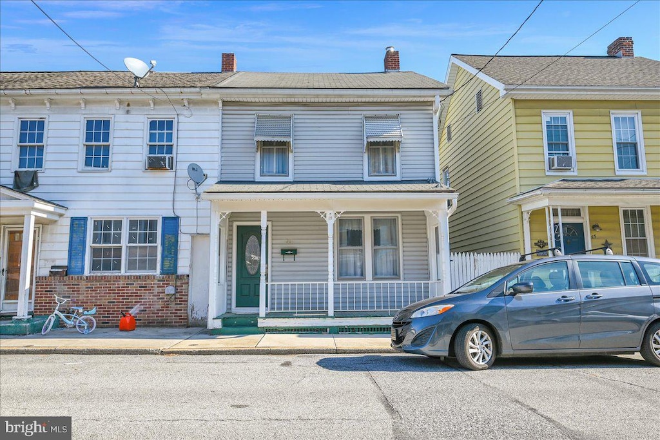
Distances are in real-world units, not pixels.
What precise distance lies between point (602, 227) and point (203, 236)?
10.3 metres

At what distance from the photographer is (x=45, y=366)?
6828mm

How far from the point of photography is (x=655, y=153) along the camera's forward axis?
11594 mm

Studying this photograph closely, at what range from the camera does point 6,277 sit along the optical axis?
36.0 ft

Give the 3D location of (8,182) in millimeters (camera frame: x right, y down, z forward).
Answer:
(-8050, -935, 10875)

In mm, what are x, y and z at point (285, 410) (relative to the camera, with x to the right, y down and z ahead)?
(-444, 1917, 4371)

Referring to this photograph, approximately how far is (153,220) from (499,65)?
36.6 ft

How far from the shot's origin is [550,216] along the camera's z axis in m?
10.2

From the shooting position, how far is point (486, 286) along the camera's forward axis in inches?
253

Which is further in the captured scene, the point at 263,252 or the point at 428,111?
the point at 428,111

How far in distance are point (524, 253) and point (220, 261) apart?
7.63m

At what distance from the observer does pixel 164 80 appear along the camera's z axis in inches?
482

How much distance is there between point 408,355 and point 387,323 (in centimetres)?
224

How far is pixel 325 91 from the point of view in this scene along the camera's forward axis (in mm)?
11281

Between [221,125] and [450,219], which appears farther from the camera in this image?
[450,219]

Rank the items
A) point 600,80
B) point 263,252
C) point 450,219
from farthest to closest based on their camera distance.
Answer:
point 450,219
point 600,80
point 263,252

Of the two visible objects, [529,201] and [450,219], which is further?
[450,219]

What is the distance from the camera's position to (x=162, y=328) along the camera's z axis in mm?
10375

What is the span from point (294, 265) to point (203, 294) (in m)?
2.37

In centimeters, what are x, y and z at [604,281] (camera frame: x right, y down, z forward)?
(405, 90, 641)

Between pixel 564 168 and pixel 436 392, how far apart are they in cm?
860

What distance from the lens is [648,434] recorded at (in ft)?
12.0

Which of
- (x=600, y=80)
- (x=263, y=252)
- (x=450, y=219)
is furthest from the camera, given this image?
(x=450, y=219)
